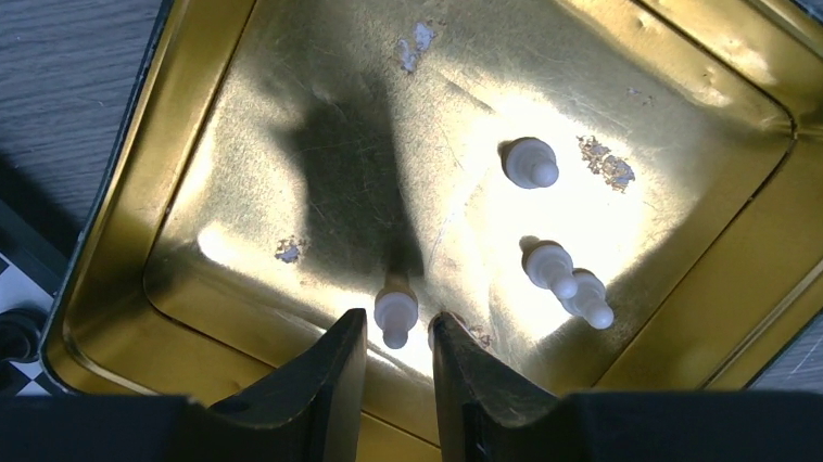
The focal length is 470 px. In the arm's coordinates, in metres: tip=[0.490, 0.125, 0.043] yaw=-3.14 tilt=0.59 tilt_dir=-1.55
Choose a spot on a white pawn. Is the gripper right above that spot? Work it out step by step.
White pawn: at (585, 306)
Spot straight below the gripper: (397, 303)
Error right in the picture: about 0.063 m
Error up in the picture: about 0.003 m
Picture right, in the arm's axes = (cos(yaw), sin(yaw)) = (cos(-3.14), sin(-3.14)) = (-1.000, -0.002)
Picture up, in the arm's axes = (-sin(yaw), cos(yaw)) = (0.002, -1.000)
Move = error right * picture right + error up * picture up = 0.063 * (-1.000, -0.002) + 0.003 * (0.002, -1.000) = (-0.063, -0.003) m
Goal = tip + move = (0.490, 0.125) + (-0.063, -0.003) = (0.427, 0.122) m
Distance to move = sqrt((-0.063)^2 + (-0.003)^2) = 0.063 m
Lined up (within 0.02 m)? 0.063 >= 0.02, so no
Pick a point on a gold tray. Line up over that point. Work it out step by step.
Gold tray: at (332, 108)
Spot straight below the gripper: (397, 303)
Error right in the picture: about -0.020 m
Error up in the picture: about 0.065 m
Picture right, in the arm's axes = (cos(yaw), sin(yaw)) = (cos(-3.14), sin(-3.14)) = (-1.000, -0.002)
Picture up, in the arm's axes = (-sin(yaw), cos(yaw)) = (0.002, -1.000)
Move = error right * picture right + error up * picture up = -0.020 * (-1.000, -0.002) + 0.065 * (0.002, -1.000) = (0.020, -0.065) m
Goal = tip + move = (0.490, 0.125) + (0.020, -0.065) = (0.510, 0.060) m
Distance to move = sqrt(0.020^2 + (-0.065)^2) = 0.068 m
Lined up to begin with (within 0.02 m)? 0.068 >= 0.02, so no
